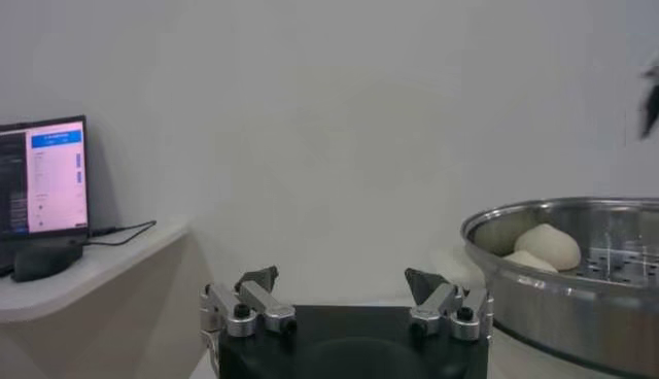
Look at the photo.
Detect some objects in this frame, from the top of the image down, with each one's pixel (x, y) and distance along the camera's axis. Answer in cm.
black laptop: [44, 194], 70.8 cm
white steamed bun: [545, 242], 42.9 cm
white steamed bun: [523, 257], 41.4 cm
black computer mouse: [31, 263], 48.9 cm
metal steamer pot: [602, 313], 25.4 cm

